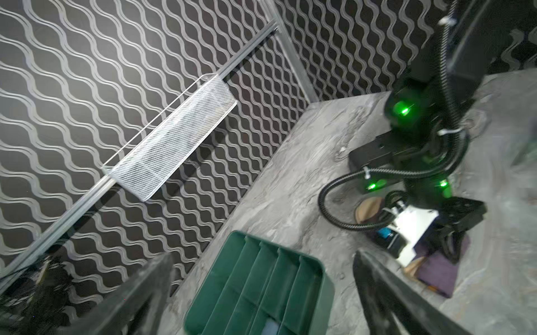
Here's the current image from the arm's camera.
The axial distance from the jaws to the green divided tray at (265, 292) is 17.6 cm.
